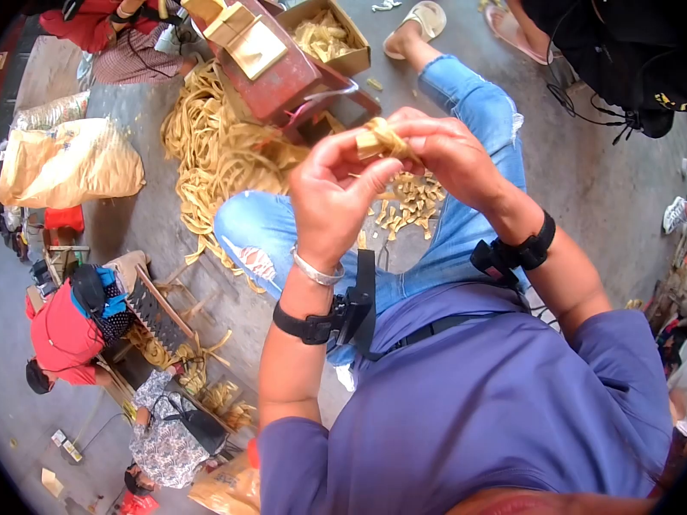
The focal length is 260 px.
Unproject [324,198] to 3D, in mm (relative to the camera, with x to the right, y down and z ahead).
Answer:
(-15, -46, 205)

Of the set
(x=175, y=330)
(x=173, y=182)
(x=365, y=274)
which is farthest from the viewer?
(x=173, y=182)

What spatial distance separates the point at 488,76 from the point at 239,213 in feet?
2.579

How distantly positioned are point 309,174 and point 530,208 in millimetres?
213

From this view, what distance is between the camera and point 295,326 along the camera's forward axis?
10.20 inches

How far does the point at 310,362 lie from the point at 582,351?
0.293m

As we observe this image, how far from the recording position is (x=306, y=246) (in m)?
0.225

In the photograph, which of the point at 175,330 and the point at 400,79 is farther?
the point at 175,330

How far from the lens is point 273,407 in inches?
10.73

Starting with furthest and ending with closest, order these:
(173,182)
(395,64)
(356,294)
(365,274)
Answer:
(173,182)
(395,64)
(365,274)
(356,294)

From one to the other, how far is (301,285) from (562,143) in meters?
0.943

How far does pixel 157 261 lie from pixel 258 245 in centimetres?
111.0

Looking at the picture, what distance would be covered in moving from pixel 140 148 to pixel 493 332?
1.445 metres

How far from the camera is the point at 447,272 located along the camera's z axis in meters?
0.379

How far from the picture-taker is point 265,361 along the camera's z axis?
278 mm

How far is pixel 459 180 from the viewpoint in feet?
0.674

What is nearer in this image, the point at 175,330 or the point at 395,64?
the point at 395,64

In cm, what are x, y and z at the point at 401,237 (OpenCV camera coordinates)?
(18.2, -6.3, 81.3)

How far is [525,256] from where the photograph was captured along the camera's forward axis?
0.229 m

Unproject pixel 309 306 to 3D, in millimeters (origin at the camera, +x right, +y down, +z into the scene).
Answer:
(-33, 47, 249)

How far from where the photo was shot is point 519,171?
35.3 centimetres

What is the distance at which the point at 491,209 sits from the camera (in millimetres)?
224

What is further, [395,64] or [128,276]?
[128,276]
